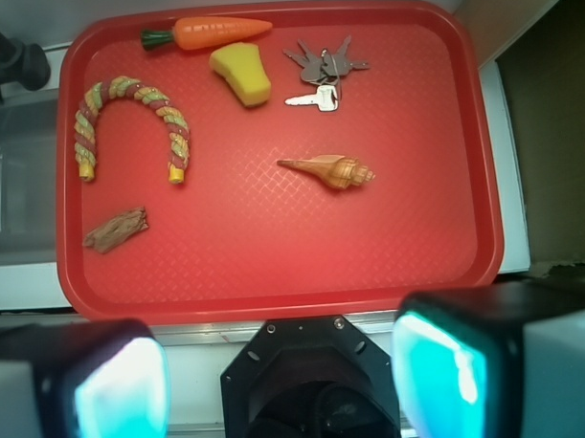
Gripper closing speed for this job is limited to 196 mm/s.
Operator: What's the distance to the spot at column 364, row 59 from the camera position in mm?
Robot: 315 millimetres
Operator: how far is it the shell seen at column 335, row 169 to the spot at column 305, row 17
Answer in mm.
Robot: 163 millimetres
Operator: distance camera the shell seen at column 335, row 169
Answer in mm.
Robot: 271 millimetres
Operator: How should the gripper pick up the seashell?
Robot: Grip it gently around its wider end and avoid squeezing the thin tip.
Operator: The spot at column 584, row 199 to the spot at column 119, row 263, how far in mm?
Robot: 410 millimetres
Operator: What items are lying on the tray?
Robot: carrot, yellow block, keys, twisted rope-like piece, seashell, brown woody piece
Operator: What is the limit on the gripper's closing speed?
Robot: The closing speed is limited to 196 mm/s.
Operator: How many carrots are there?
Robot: just one
